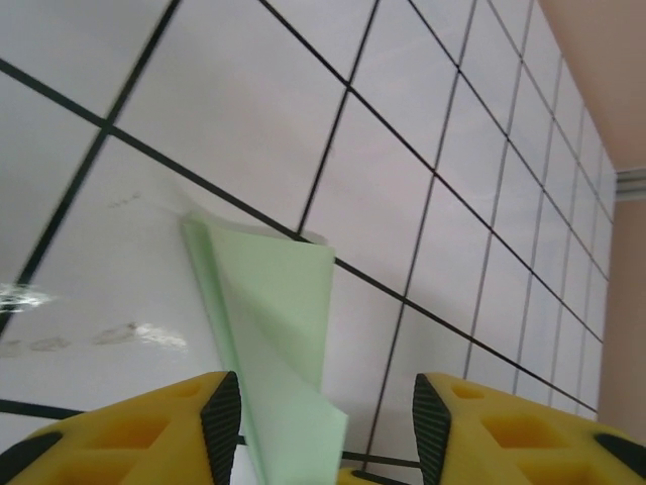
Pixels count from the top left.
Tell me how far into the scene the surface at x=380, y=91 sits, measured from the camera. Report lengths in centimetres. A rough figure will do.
Roughly 26 centimetres.
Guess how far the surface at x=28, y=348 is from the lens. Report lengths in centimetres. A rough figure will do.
It's roughly 13 centimetres from the lens.
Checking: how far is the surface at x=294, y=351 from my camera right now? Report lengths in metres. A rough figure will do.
The camera is 0.21 metres from the surface at x=294, y=351.
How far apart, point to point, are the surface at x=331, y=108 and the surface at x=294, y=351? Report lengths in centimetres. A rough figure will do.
Approximately 14 centimetres.
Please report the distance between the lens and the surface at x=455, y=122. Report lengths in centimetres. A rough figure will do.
Close to 32 centimetres.
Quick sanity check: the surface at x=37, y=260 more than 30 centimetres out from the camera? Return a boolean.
False
